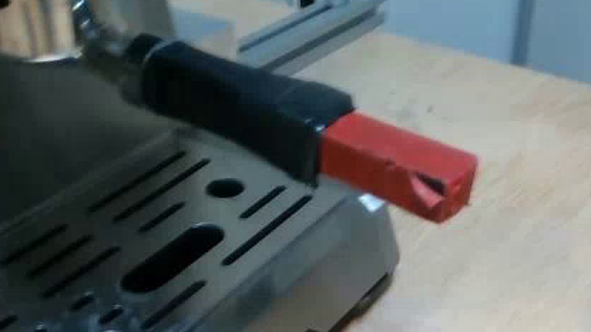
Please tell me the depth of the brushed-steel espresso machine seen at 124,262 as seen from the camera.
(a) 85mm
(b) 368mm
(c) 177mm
b
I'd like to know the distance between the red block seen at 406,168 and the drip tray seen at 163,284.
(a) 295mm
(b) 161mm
b
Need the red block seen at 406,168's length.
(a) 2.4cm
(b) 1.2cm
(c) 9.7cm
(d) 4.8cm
d
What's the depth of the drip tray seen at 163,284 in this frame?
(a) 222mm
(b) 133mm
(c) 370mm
c
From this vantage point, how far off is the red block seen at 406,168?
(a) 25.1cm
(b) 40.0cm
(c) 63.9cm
a
